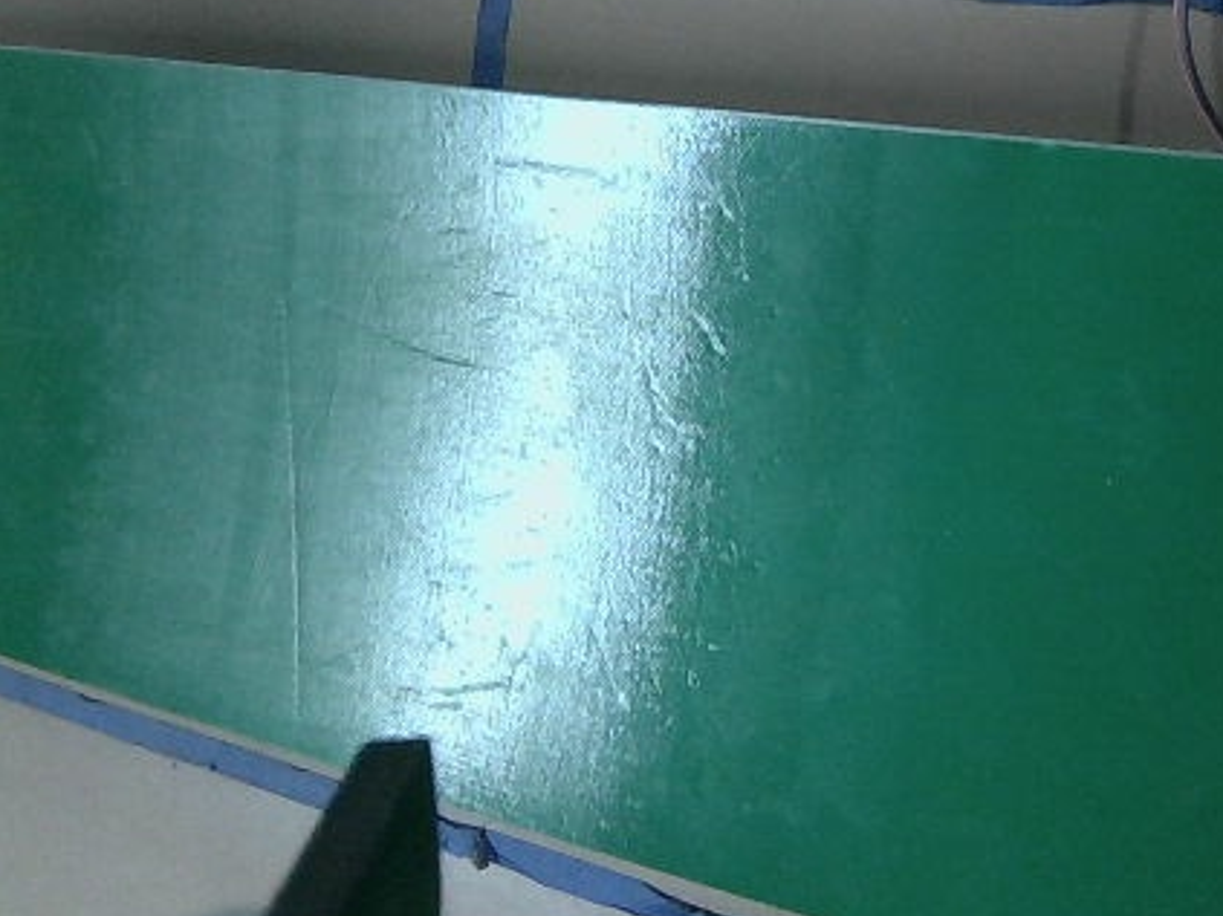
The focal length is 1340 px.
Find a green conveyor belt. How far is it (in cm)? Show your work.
Location: (842, 524)
Edge pixels: (694, 877), (764, 120)
Size in the image = sqrt((764 - 694)^2 + (877 - 120)^2) = 760 px
Physical size: about 14.7 cm
Depth = focal length * physical size / size in the image = 1340 * 14.7 / 760 = 25.9 cm
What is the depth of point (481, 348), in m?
0.281
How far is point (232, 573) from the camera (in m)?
0.303
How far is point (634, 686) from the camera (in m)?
0.266
